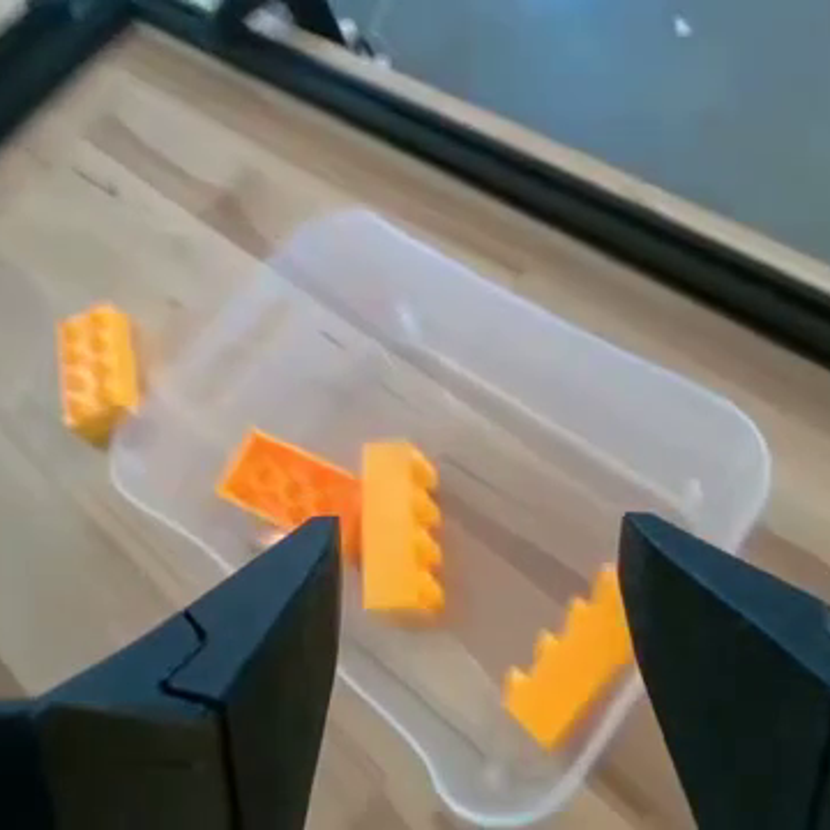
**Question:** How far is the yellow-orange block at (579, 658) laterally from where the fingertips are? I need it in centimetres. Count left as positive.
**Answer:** -4.5

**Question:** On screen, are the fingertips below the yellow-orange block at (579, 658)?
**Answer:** no

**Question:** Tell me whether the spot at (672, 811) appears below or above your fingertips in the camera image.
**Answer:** below

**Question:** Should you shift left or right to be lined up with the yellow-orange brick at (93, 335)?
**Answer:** left

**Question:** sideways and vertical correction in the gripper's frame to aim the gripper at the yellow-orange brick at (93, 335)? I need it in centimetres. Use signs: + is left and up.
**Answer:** [17.5, -3.9]

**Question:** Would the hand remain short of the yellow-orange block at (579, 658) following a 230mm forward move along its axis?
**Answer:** no

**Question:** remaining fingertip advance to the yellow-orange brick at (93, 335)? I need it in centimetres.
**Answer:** 27.7

